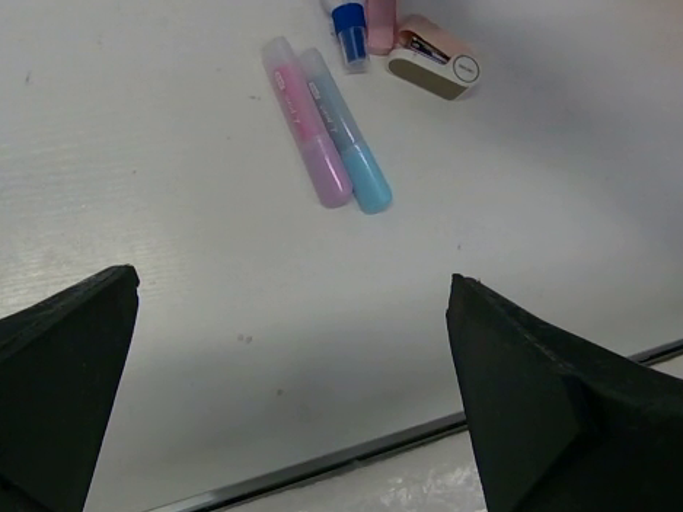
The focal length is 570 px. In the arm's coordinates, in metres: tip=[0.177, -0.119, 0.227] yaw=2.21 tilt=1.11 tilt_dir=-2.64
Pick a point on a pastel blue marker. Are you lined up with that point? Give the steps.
Pastel blue marker: pixel (345, 136)
Going straight down, the gripper lands at: (209, 315)
Gap right in the image ≈ 0.082 m
Gap up in the image ≈ 0.119 m
Image right, in the arm's axes = (cos(yaw), sin(yaw)) = (cos(2.21), sin(2.21)) = (-0.597, 0.803)
Image up, in the arm's axes = (-sin(yaw), cos(yaw)) = (-0.803, -0.597)
Move = gap right · image right + gap up · image up = 0.082 · (-0.597, 0.803) + 0.119 · (-0.803, -0.597) = (-0.145, -0.005) m
Goal = tip + move = (0.177, -0.119) + (-0.145, -0.005) = (0.032, -0.124) m
Length of the move = √((-0.145)² + (-0.005)²) = 0.145 m
Lined up (within 0.02 m)? 0.145 ≥ 0.02, so no
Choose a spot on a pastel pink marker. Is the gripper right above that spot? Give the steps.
Pastel pink marker: pixel (302, 121)
Going straight down, the gripper lands at: (209, 315)
Gap right in the image ≈ 0.053 m
Gap up in the image ≈ 0.126 m
Image right, in the arm's axes = (cos(yaw), sin(yaw)) = (cos(2.21), sin(2.21)) = (-0.597, 0.803)
Image up, in the arm's axes = (-sin(yaw), cos(yaw)) = (-0.803, -0.597)
Move = gap right · image right + gap up · image up = 0.053 · (-0.597, 0.803) + 0.126 · (-0.803, -0.597) = (-0.133, -0.033) m
Goal = tip + move = (0.177, -0.119) + (-0.133, -0.033) = (0.044, -0.152) m
Length of the move = √((-0.133)² + (-0.033)²) = 0.137 m
Lined up (within 0.02 m)? 0.137 ≥ 0.02, so no
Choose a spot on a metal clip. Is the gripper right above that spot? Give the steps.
Metal clip: pixel (436, 63)
Going straight down, the gripper lands at: (209, 315)
Gap right in the image ≈ 0.146 m
Gap up in the image ≈ 0.176 m
Image right, in the arm's axes = (cos(yaw), sin(yaw)) = (cos(2.21), sin(2.21)) = (-0.597, 0.803)
Image up, in the arm's axes = (-sin(yaw), cos(yaw)) = (-0.803, -0.597)
Move = gap right · image right + gap up · image up = 0.146 · (-0.597, 0.803) + 0.176 · (-0.803, -0.597) = (-0.228, 0.012) m
Goal = tip + move = (0.177, -0.119) + (-0.228, 0.012) = (-0.051, -0.107) m
Length of the move = √((-0.228)² + 0.012²) = 0.228 m
Lined up (within 0.02 m)? 0.228 ≥ 0.02, so no
